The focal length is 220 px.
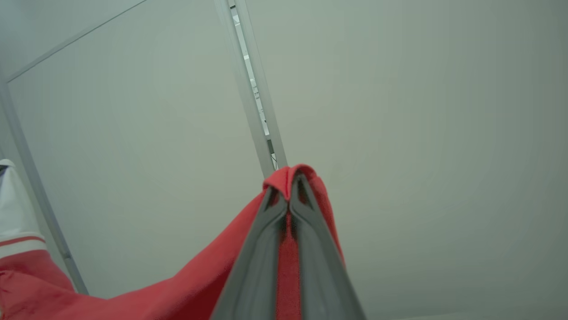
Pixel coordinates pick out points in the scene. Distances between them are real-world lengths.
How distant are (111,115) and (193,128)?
0.331m

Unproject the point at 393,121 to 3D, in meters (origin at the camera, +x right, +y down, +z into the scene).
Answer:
(0.287, -0.102, 0.588)

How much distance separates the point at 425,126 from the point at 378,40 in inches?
9.78

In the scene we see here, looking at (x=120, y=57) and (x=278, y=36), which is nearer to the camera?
(x=278, y=36)

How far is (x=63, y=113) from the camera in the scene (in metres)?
0.812

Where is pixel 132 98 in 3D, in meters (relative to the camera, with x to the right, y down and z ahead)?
(-0.512, -0.207, 0.736)

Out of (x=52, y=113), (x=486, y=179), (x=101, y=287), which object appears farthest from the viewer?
(x=101, y=287)

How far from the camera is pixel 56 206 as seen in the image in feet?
2.982

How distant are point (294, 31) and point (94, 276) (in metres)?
1.256

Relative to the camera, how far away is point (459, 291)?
2.048 feet

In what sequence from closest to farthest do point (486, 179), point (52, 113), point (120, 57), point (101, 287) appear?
1. point (486, 179)
2. point (120, 57)
3. point (52, 113)
4. point (101, 287)

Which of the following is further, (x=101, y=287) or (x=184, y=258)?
(x=101, y=287)

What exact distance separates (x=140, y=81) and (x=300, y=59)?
1.747 feet

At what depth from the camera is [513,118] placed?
0.527m

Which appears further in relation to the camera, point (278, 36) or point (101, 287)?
point (101, 287)

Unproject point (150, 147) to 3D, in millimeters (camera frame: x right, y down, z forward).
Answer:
(-458, -43, 756)

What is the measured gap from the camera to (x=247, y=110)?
665 mm

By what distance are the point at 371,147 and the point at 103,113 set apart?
90.5 cm

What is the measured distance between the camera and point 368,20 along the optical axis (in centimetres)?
55.9

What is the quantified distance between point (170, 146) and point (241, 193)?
291 mm

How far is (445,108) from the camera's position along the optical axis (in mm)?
556

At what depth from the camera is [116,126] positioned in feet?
2.531

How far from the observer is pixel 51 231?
902 millimetres
